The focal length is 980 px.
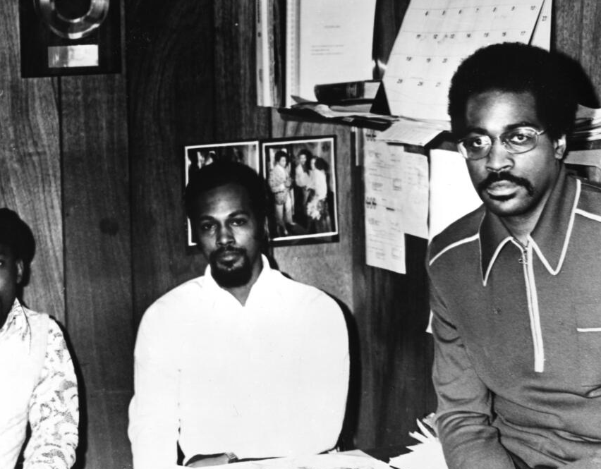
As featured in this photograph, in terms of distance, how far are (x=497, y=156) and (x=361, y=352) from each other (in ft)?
4.37

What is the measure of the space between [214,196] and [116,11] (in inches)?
21.7

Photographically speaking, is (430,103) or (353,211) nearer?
(430,103)

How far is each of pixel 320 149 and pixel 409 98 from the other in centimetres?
50

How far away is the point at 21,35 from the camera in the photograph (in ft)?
8.13

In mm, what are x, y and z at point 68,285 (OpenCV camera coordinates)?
(-624, 138, 2619)

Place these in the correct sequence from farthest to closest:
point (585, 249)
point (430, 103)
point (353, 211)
point (353, 211), point (430, 103), point (585, 249)

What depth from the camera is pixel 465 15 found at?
2267 mm

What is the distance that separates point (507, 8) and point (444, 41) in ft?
0.66

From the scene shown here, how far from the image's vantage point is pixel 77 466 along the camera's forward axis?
2.70 m

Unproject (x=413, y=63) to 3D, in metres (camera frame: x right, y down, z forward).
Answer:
(0.27, -0.42, 2.42)

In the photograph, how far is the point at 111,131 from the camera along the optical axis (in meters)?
2.60

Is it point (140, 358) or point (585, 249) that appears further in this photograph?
point (140, 358)

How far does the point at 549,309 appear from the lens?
1728 mm

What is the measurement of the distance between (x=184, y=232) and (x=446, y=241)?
1.02 metres

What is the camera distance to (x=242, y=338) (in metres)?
2.66

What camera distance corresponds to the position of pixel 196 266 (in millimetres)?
2746

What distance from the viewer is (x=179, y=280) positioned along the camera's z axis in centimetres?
273

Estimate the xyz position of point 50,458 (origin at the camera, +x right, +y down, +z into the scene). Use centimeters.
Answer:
(-58, 52, 228)

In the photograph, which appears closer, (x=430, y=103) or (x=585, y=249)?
(x=585, y=249)

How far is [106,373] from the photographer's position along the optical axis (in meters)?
2.69

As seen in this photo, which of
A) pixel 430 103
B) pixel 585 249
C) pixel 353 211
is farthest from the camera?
pixel 353 211

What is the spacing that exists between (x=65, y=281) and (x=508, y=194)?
1.36 meters
